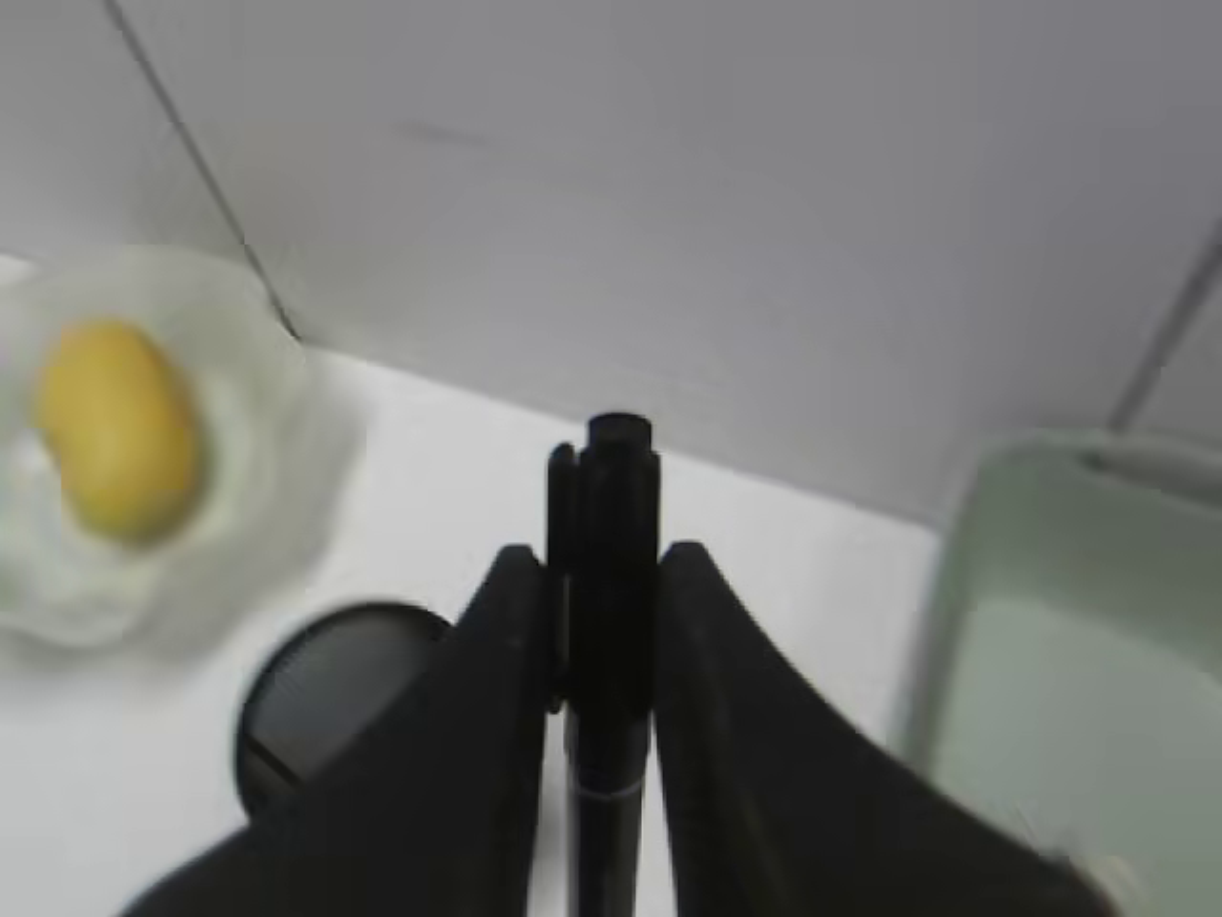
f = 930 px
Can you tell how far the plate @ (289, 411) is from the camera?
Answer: 0.456 meters
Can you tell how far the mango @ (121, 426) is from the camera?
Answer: 0.409 meters
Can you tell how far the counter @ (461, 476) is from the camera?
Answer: 0.433 meters
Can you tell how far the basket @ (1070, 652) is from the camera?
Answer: 0.371 meters
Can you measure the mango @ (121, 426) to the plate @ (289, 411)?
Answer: 0.073 meters
